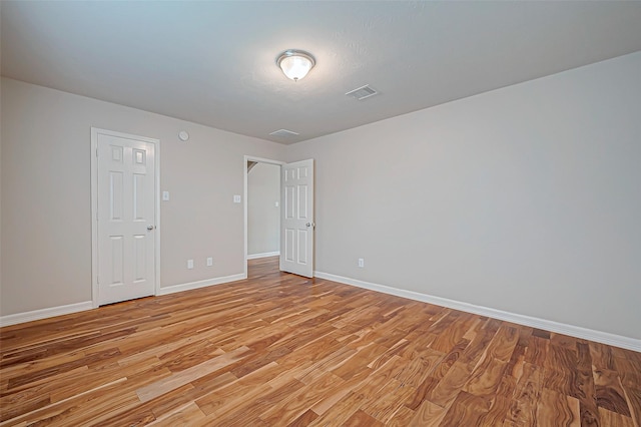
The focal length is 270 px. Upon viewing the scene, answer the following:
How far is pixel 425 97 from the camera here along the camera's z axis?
3.16 metres

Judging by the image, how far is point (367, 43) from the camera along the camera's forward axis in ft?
7.07

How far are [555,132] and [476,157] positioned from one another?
0.71 metres

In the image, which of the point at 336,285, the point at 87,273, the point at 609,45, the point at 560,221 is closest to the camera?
the point at 609,45

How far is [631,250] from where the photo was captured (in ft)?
7.55

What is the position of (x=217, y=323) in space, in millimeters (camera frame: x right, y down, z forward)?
(-1071, 1144, 2793)

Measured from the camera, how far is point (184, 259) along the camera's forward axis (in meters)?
4.01

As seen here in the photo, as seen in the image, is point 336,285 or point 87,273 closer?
point 87,273

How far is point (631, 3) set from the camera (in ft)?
5.71

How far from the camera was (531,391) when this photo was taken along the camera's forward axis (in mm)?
1755

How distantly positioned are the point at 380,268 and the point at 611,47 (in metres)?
3.20

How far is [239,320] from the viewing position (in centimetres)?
287

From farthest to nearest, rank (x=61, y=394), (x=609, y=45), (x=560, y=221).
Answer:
(x=560, y=221)
(x=609, y=45)
(x=61, y=394)

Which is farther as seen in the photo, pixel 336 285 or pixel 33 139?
pixel 336 285

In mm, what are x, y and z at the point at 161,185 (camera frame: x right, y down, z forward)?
(-2241, -389, 3779)

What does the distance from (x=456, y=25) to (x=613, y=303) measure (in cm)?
273

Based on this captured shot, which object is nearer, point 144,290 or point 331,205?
point 144,290

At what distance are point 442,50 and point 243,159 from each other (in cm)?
343

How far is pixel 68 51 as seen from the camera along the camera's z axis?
7.47 feet

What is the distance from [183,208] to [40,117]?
69.8 inches

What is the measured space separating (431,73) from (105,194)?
13.0ft

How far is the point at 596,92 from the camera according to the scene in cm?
244

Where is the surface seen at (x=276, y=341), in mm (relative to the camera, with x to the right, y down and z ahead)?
(-391, 1145, 2400)
